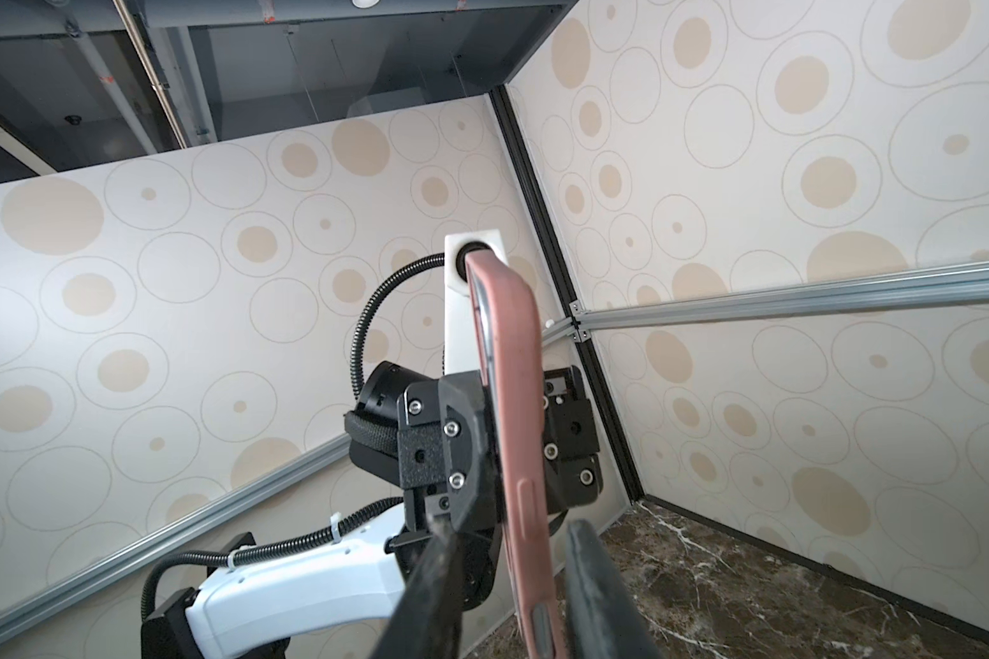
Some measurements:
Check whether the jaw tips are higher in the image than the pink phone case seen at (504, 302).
No
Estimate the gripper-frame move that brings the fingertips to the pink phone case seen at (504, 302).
0.3 cm left, 4.0 cm up, 3.3 cm forward
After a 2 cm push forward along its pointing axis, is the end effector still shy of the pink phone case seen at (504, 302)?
Yes
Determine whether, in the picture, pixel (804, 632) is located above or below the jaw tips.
Below
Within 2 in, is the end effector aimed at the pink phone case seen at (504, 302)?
Yes
